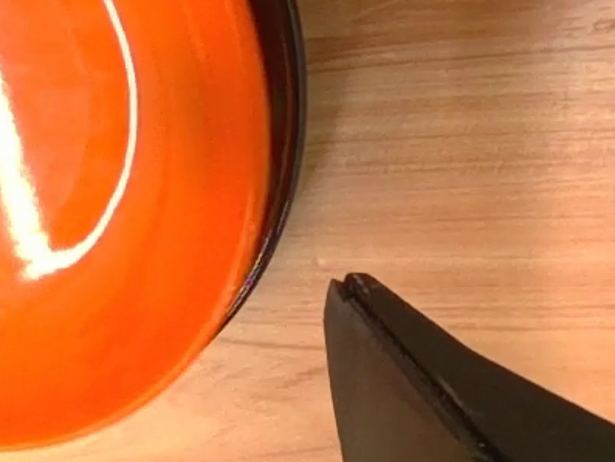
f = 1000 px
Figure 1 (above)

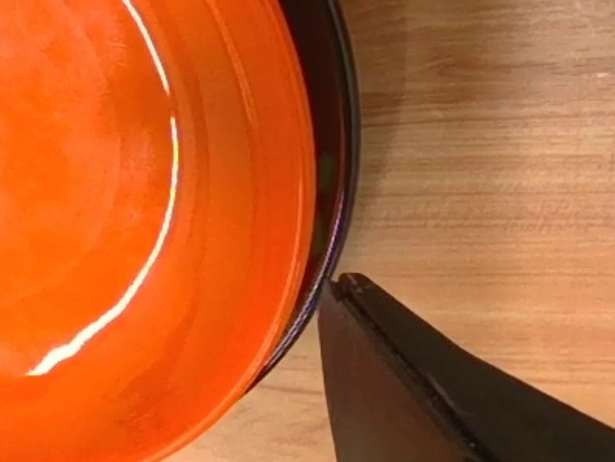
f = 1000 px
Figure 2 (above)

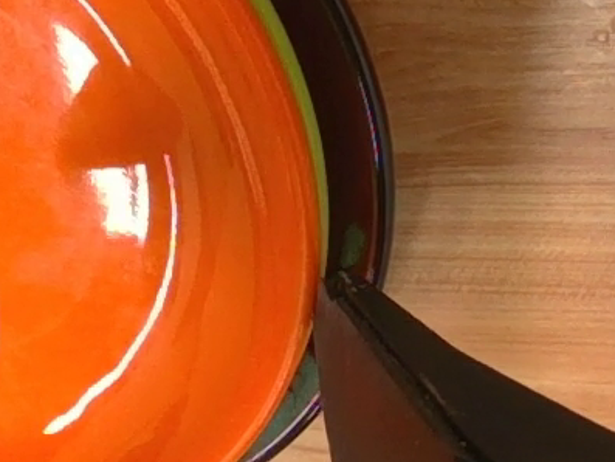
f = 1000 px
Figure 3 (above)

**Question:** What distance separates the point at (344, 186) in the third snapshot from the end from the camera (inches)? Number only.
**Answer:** 7.8

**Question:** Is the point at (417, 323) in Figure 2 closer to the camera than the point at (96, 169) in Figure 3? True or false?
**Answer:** true

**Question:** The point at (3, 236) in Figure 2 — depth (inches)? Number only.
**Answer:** 7.3

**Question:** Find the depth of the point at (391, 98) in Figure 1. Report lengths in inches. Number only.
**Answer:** 7.4

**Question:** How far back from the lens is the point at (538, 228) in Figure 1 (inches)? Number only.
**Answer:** 7.7

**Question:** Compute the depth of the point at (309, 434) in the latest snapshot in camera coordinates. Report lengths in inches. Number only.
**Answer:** 8.1

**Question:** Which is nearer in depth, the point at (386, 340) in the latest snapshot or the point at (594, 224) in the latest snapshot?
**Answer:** point at (386, 340) in the latest snapshot

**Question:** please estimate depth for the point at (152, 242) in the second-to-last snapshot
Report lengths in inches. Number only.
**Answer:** 7.1

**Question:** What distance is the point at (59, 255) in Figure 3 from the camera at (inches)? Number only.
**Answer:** 6.5

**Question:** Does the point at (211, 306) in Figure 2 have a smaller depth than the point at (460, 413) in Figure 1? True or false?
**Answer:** false

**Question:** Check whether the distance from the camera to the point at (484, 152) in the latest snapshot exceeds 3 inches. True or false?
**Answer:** true

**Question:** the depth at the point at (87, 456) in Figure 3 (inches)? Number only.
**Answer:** 7.0

